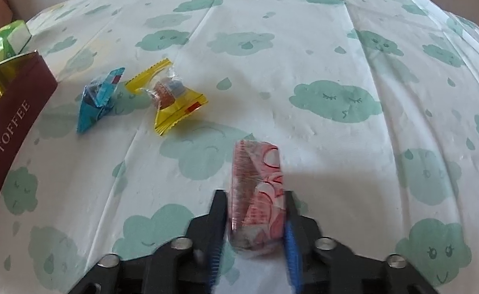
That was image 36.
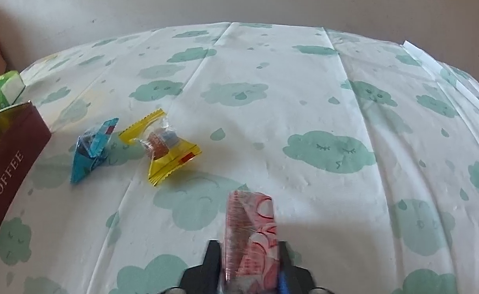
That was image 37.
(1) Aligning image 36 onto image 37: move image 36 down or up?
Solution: Down
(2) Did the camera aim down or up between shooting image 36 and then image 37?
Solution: Up
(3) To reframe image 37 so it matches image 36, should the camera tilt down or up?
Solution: Down
